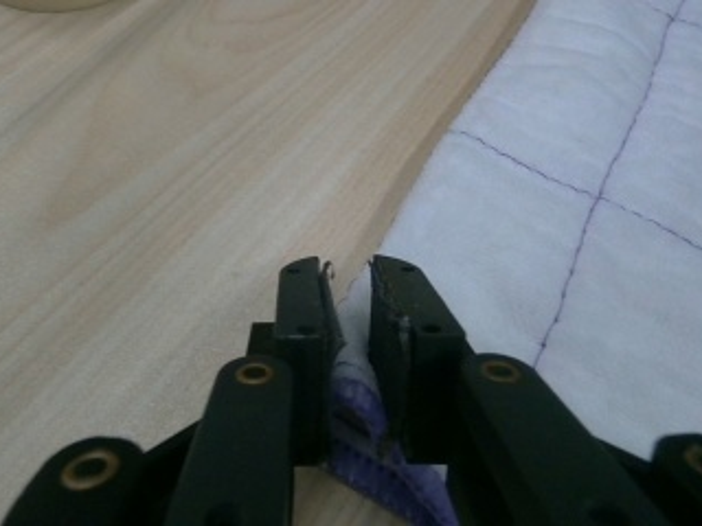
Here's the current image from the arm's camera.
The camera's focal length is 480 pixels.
Judging from the image, how far is the spot at pixel x=174, y=101 from the cloth located at x=613, y=165?
Options: 4.2 centimetres | 6.1 centimetres | 13.1 centimetres | 8.9 centimetres
Answer: 13.1 centimetres
If I'm looking through this camera, how far away is the spot at pixel x=137, y=340?
Options: 2.4 centimetres | 10.8 centimetres | 22.7 centimetres | 5.1 centimetres
Answer: 10.8 centimetres
distance camera the cloth located at x=613, y=165
Options: 14.5 centimetres | 21.5 centimetres
Answer: 14.5 centimetres
The spot at pixel x=58, y=29 farther than the spot at pixel x=411, y=494 by?
Options: 6.1 centimetres | 3.3 centimetres | 1.8 centimetres
Answer: 6.1 centimetres
How far into the scene is the spot at pixel x=639, y=391, counting from the camera?
Options: 8.0 centimetres | 5.6 centimetres | 11.5 centimetres
Answer: 11.5 centimetres
